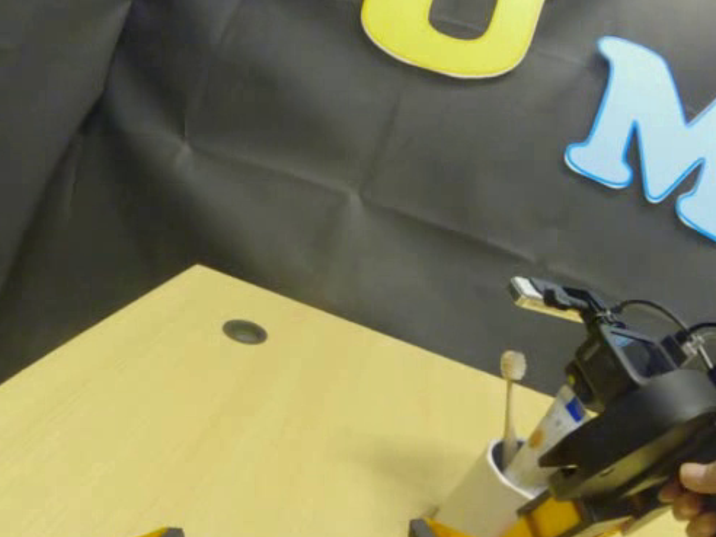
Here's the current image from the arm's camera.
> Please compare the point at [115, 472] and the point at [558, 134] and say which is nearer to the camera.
The point at [115, 472]
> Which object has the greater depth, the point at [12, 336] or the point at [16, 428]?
The point at [12, 336]
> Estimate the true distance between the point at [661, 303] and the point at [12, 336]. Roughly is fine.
Roughly 132 cm
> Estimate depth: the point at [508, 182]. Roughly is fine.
Roughly 77 cm
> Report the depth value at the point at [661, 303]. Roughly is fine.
Roughly 74 cm
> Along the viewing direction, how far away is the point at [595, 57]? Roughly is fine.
Roughly 74 cm
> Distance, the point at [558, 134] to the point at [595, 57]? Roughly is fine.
Roughly 22 cm
